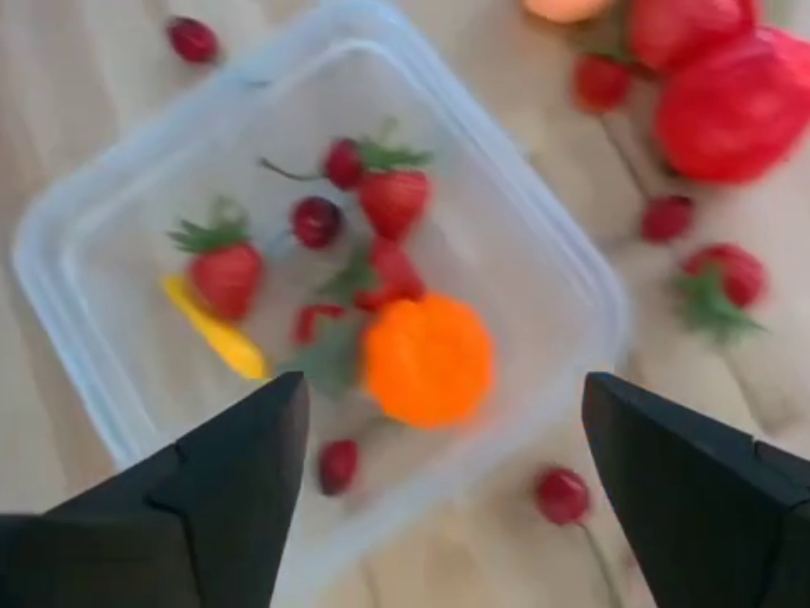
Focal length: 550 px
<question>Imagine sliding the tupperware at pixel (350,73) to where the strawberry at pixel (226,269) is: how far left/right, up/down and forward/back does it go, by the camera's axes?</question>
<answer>47 mm left, 102 mm down, 45 mm back</answer>
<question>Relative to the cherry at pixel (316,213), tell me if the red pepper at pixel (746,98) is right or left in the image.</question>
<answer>Right</answer>
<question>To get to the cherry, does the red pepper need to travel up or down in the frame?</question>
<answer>Down</answer>
